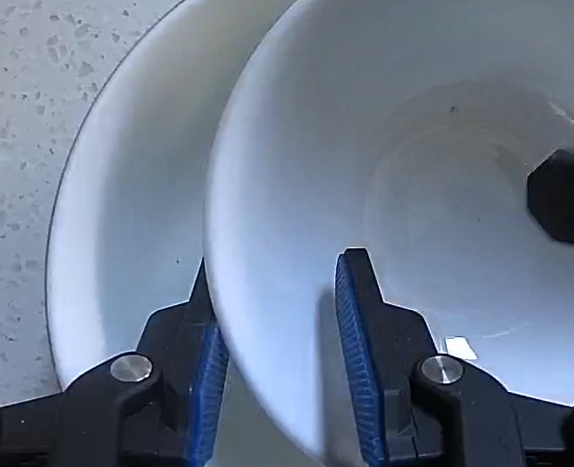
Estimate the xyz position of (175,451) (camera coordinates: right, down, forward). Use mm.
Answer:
(-15, 30, 69)

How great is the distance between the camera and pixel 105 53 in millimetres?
148

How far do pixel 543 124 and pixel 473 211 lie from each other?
27 mm

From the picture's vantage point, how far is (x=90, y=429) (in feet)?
0.216

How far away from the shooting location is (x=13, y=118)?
5.54 inches

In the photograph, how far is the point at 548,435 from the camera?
70 mm

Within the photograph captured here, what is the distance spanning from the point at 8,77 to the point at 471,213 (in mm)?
135

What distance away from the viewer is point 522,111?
0.115 metres

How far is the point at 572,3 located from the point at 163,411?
0.105m

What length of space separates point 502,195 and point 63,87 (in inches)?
4.89

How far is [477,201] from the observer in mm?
124

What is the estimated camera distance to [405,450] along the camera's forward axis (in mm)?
70

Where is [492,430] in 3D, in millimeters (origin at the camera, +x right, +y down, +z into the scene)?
(27, 28, 66)

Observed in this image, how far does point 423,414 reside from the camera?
7.5cm

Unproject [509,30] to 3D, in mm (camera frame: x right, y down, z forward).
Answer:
(47, -41, 100)

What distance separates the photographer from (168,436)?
71 mm

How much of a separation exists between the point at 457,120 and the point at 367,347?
60 mm
